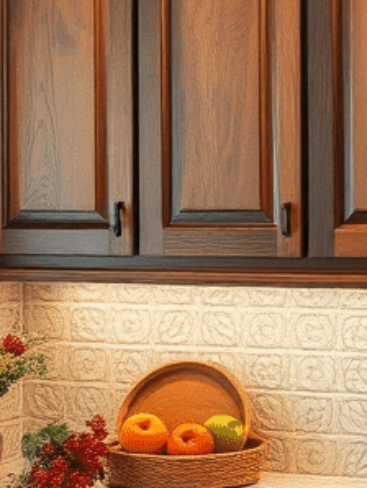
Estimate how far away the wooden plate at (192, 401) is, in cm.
387.7
